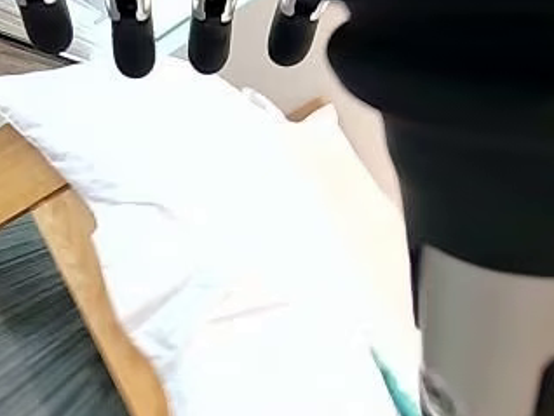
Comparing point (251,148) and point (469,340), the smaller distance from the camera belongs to point (469,340).
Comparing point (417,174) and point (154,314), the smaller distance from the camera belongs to point (417,174).
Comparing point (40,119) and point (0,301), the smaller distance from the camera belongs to point (40,119).
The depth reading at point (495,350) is 85 mm.
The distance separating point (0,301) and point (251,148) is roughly 578 mm.
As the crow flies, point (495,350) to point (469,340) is 4 mm.
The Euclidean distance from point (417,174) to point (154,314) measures 719 mm.
